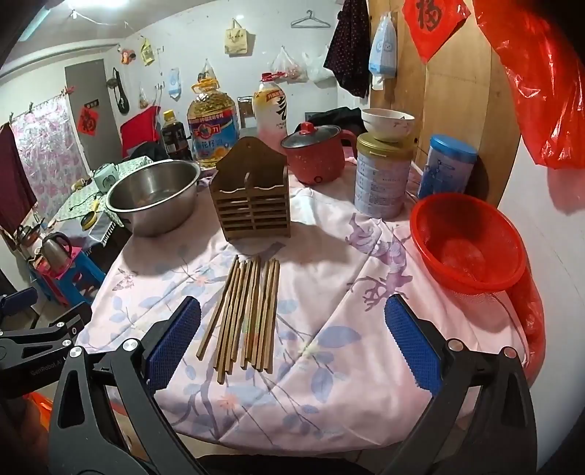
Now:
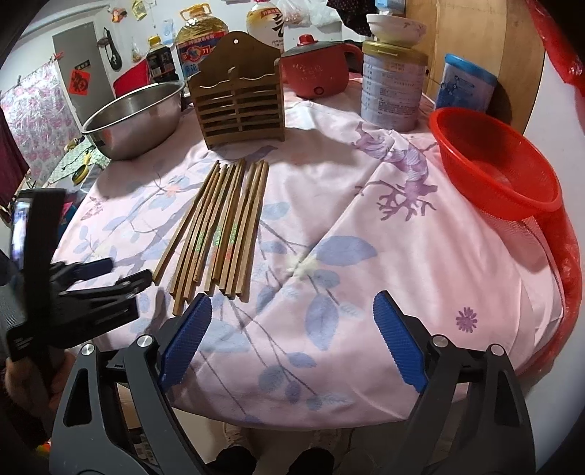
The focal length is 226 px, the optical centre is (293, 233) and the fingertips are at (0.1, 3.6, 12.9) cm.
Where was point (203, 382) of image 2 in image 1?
[244, 425]
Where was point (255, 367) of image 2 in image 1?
[280, 414]
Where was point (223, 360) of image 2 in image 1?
[259, 411]
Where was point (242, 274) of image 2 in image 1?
[267, 354]
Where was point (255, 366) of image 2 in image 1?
[280, 414]
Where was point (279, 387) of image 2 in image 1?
[296, 426]
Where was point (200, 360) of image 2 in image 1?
[242, 411]
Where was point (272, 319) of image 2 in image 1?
[289, 384]
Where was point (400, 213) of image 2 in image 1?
[380, 304]
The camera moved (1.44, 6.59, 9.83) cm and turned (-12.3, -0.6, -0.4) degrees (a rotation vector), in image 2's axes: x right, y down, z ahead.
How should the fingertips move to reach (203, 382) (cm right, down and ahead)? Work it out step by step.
In image 1: (244, 425)
Lens distortion: large, but it mostly cancels out here
Corrected for the turn = (244, 425) rotated by (12.3, 0.6, 0.4) degrees = (252, 353)
Shift in x = 252 − 203 = 49 px
Pixels from centre = 252 − 293 = -41 px
Depth = (focal length × move right − pixels from centre × move ahead) / shift = (226 × 1.44 − (-41) × 9.83) / 49 = (325.44 − (-403.03)) / 49 = 728.47 / 49 = 14.9 cm
Right of the camera ≈ -7.6 cm
Down from the camera ≈ 12.5 cm
Offset = (right, down, depth) − fingertips = (-7.6, 12.5, 14.9) − (0.1, 3.6, 12.9) = (-7.7, 8.9, 2.0) cm
Would closing now pinch that exact spot? no
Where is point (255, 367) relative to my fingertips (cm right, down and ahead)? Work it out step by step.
In image 1: (280, 414)
Lens distortion: large, but it mostly cancels out here
Corrected for the turn = (280, 414) rotated by (12.3, 0.6, 0.4) degrees = (283, 345)
Shift in x = 283 − 255 = 28 px
Pixels from centre = 283 − 293 = -10 px
Depth = (focal length × move right − pixels from centre × move ahead) / shift = (226 × 1.44 − (-10) × 9.83) / 28 = (325.44 − (-98.3)) / 28 = 423.74 / 28 = 15.1 cm
Right of the camera ≈ -3.0 cm
Down from the camera ≈ 10.3 cm
Offset = (right, down, depth) − fingertips = (-3.0, 10.3, 15.1) − (0.1, 3.6, 12.9) = (-3.1, 6.7, 2.2) cm
Would closing now pinch that exact spot? no
